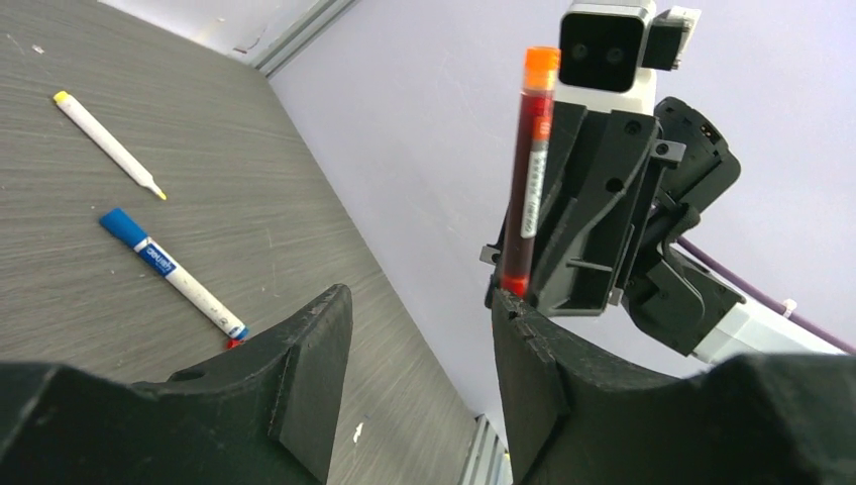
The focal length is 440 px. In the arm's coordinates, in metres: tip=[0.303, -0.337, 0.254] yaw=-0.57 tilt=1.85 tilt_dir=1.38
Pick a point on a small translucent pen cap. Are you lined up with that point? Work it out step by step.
Small translucent pen cap: at (542, 56)
Spot straight below the gripper: (420, 297)
Gap right in the picture ≈ -0.038 m (measured parallel to the ground, though from here the point appears right of the landing spot)
Gap up in the picture ≈ 0.000 m
Picture right, in the arm's axes = (cos(yaw), sin(yaw)) = (cos(-0.57), sin(-0.57)) = (0.842, -0.540)
Picture up, in the arm's axes = (-sin(yaw), cos(yaw)) = (0.540, 0.842)
Move = gap right × picture right + gap up × picture up = -0.038 × (0.842, -0.540) + 0.000 × (0.540, 0.842) = (-0.032, 0.021) m
New position = tip + move = (0.303, -0.337) + (-0.032, 0.021) = (0.271, -0.316) m
Length of the move = √((-0.032)² + 0.021²) = 0.038 m
Lined up (within 0.02 m)? 0.038 ≥ 0.02, so no
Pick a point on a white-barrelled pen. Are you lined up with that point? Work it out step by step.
White-barrelled pen: at (70, 105)
Spot straight below the gripper: (420, 297)
Gap right in the picture ≈ -0.213 m
Gap up in the picture ≈ 0.243 m
Picture right, in the arm's axes = (cos(yaw), sin(yaw)) = (cos(-0.57), sin(-0.57)) = (0.842, -0.540)
Picture up, in the arm's axes = (-sin(yaw), cos(yaw)) = (0.540, 0.842)
Move = gap right × picture right + gap up × picture up = -0.213 × (0.842, -0.540) + 0.243 × (0.540, 0.842) = (-0.048, 0.320) m
New position = tip + move = (0.303, -0.337) + (-0.048, 0.320) = (0.255, -0.017) m
Length of the move = √((-0.048)² + 0.320²) = 0.324 m
Lined up (within 0.02 m)? 0.324 ≥ 0.02, so no
